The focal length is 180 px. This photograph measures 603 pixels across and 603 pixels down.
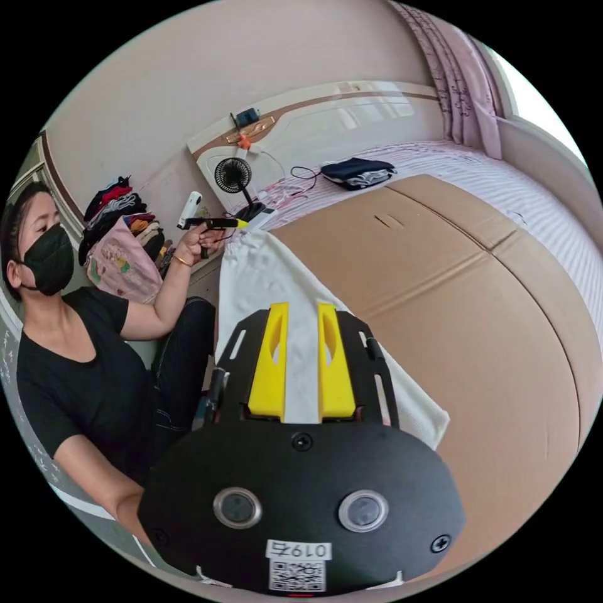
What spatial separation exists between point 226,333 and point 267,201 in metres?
0.921

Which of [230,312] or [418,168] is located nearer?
[230,312]

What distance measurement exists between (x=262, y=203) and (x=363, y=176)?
601mm

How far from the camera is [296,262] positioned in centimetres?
52.7

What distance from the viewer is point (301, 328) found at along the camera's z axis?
384mm

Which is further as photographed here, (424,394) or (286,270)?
(286,270)

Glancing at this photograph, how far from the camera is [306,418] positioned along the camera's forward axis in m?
0.276

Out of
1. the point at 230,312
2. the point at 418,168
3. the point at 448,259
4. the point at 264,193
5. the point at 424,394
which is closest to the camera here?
the point at 424,394

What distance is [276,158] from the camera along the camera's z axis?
101.0 cm

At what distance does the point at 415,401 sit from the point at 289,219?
819mm

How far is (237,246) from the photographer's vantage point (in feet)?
2.370

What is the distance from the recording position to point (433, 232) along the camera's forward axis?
43.1cm

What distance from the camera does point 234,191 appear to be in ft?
2.816

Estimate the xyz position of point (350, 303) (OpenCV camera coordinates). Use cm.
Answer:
(10.5, -0.4, 39.7)

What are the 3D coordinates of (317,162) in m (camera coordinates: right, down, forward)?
(0.100, -1.080, 1.090)

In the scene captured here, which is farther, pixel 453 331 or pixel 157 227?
pixel 157 227

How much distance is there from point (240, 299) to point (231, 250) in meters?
0.324

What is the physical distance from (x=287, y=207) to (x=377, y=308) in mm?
768

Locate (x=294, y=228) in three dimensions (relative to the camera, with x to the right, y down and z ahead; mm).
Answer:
(-42, -313, 691)

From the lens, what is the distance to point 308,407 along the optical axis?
28.6cm

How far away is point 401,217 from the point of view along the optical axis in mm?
514

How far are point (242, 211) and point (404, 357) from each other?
1.135 metres

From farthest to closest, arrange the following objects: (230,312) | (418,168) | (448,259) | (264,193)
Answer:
(264,193) > (418,168) > (230,312) > (448,259)
